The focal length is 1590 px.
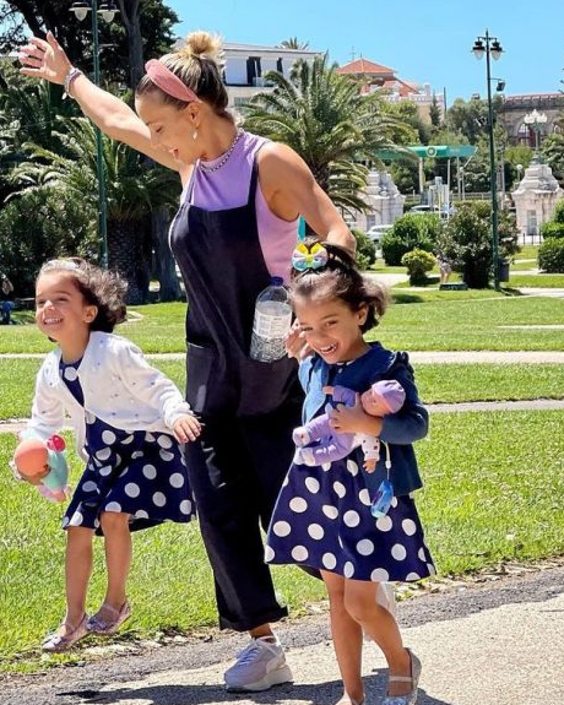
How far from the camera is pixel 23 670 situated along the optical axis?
516 cm

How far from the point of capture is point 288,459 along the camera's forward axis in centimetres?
469

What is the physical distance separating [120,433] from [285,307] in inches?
40.0

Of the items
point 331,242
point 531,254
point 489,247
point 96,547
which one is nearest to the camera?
point 331,242

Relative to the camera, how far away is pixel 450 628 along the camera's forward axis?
18.3ft

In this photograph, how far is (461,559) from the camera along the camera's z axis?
6.86 m

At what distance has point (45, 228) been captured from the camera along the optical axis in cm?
4357

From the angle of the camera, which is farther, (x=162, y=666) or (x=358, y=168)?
(x=358, y=168)

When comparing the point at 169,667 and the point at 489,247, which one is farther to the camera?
the point at 489,247

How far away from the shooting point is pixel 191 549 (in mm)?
7236

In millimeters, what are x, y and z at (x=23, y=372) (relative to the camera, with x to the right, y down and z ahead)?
(-2642, 201, 16316)

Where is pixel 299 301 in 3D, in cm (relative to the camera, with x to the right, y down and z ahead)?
(5, -14, 433)

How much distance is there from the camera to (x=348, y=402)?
169 inches

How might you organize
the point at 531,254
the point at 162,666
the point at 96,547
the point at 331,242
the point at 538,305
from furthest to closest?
the point at 531,254 → the point at 538,305 → the point at 96,547 → the point at 162,666 → the point at 331,242

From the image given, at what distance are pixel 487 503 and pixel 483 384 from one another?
6.43 metres

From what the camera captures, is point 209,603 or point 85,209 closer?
point 209,603

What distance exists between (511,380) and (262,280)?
10.4 m

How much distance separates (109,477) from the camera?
5.20 metres

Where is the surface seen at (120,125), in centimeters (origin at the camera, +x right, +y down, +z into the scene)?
(-52, -74, 514)

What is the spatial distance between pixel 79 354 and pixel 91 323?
11 centimetres

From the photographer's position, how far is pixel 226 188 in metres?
4.68

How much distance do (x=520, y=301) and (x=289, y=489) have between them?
2959 centimetres

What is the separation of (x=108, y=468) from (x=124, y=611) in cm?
50
